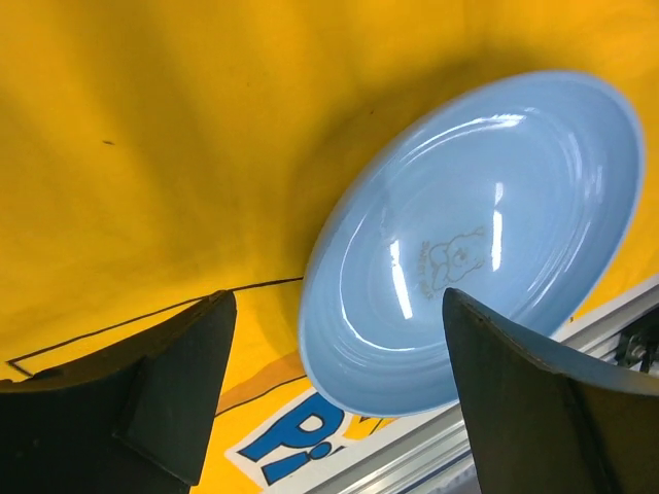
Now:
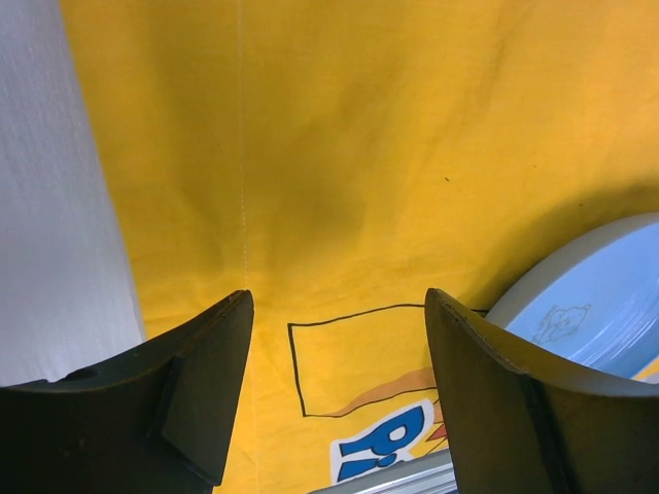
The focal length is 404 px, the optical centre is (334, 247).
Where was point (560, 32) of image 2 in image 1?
[69, 58]
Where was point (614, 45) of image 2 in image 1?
[170, 28]
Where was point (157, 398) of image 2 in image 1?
on the gripper
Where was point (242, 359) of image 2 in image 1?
on the gripper
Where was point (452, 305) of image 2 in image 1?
on the gripper
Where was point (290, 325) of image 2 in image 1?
hidden
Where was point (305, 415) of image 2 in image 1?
hidden
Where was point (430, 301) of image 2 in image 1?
on the gripper
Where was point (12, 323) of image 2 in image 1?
out of view
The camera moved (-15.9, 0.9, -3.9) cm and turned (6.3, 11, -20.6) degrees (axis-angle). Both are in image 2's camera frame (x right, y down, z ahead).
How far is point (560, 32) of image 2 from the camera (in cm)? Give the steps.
In image 1: (69, 58)
Lens distortion: small
With the camera's turn undone = (69, 58) rotated by (-6.3, -11, 20.6) degrees = (52, -12)
Parallax in x = 52 - 560 = -508 px
Pixels from centre = 52 - 334 = -282 px
Depth = (focal length · move right - pixels from centre · move ahead) / parallax = (404 · (-15.9) - (-282) · (-3.9)) / (-508) = (-6423.6 - 1099.8) / (-508) = -7523.4 / (-508) = 14.8 cm
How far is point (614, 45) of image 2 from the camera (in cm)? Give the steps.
In image 1: (170, 28)
Lens distortion: small
With the camera's turn undone = (170, 28) rotated by (-6.3, -11, 20.6) degrees = (172, 10)
Parallax in x = 172 - 614 = -442 px
Pixels from centre = 172 - 334 = -162 px
Depth = (focal length · move right - pixels from centre · move ahead) / parallax = (404 · (-15.9) - (-162) · (-3.9)) / (-442) = (-6423.6 - 631.8) / (-442) = -7055.4 / (-442) = 16.0 cm
